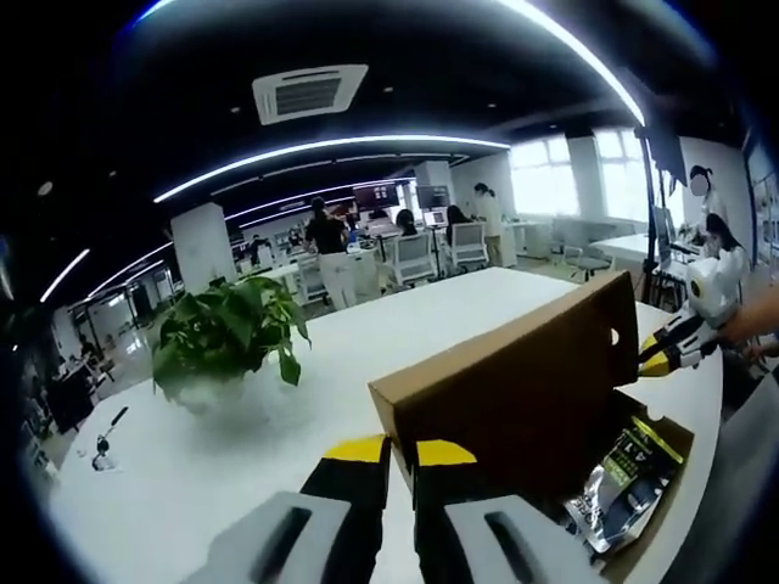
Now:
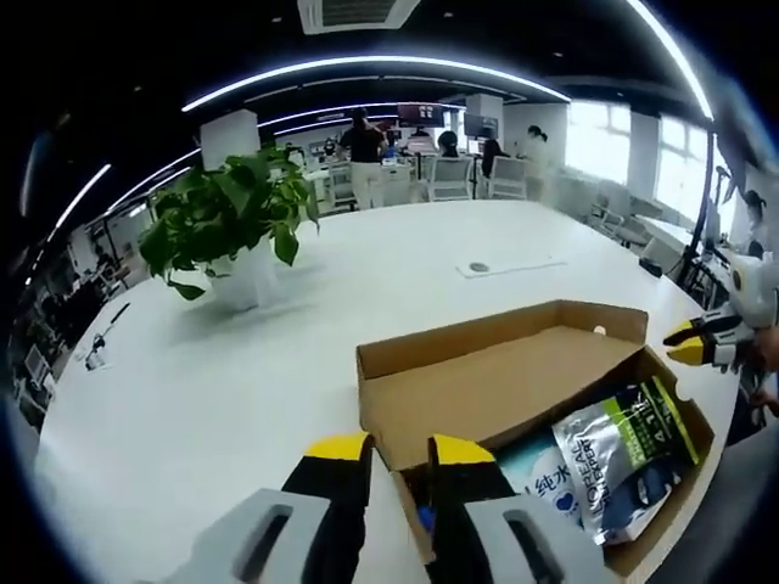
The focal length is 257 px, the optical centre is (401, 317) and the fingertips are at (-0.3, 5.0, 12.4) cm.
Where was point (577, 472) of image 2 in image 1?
[572, 506]
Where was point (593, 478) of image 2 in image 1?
[587, 507]
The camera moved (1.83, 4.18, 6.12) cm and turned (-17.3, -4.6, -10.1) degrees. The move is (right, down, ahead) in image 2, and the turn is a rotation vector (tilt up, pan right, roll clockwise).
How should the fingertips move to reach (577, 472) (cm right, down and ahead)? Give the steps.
In image 1: (572, 506)
Lens distortion: too large to triangulate
Depth ≈ 13.2 cm
Right of the camera ≈ 13.2 cm
Down from the camera ≈ 11.6 cm
Offset = (right, down, depth) − fingertips = (13.2, 11.6, 13.2) − (-0.3, 5.0, 12.4) = (13.5, 6.6, 0.8) cm
Between the fingers? no
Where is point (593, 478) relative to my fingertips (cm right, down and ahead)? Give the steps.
In image 1: (587, 507)
Lens distortion: too large to triangulate
Depth ≈ 12.3 cm
Right of the camera ≈ 14.5 cm
Down from the camera ≈ 12.1 cm
Offset = (right, down, depth) − fingertips = (14.5, 12.1, 12.3) − (-0.3, 5.0, 12.4) = (14.8, 7.1, -0.1) cm
Between the fingers? no
